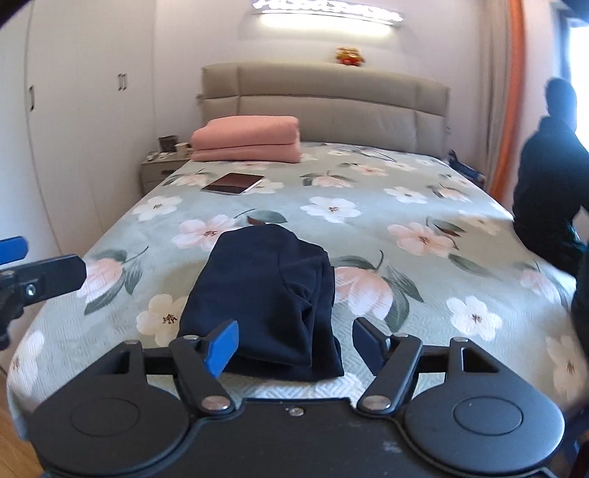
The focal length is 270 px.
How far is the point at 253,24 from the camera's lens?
159.3 cm

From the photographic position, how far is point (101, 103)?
1242 mm

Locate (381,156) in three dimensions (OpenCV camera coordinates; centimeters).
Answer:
(54.7, -65.1, 167.3)

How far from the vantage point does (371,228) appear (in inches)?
31.73

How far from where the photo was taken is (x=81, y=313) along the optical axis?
421mm

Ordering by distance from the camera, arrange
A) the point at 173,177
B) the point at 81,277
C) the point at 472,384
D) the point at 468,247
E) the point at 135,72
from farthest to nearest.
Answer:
the point at 135,72 → the point at 173,177 → the point at 468,247 → the point at 81,277 → the point at 472,384

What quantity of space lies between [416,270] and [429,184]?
84.9 cm

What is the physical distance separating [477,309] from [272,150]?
1.245 meters

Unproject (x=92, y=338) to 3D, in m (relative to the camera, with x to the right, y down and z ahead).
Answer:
(-0.371, 0.150, 0.377)

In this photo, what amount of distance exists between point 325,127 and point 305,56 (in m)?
0.654

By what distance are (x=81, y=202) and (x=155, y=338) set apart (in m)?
1.455

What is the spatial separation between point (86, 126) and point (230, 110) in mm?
1045

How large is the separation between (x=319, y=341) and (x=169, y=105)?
240.8cm

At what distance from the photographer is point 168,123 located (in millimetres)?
2030

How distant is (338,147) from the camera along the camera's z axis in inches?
70.84

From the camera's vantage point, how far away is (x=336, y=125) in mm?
1825

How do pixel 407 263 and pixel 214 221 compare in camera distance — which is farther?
pixel 214 221

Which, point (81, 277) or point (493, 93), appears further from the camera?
point (493, 93)

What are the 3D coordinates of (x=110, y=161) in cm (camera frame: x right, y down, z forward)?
(-130.3, -65.3, 150.2)

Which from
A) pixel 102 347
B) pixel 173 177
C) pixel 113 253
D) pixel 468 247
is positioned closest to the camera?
pixel 102 347

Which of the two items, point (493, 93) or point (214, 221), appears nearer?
point (214, 221)

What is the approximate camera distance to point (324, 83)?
1706 millimetres

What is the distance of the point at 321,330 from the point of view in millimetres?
388
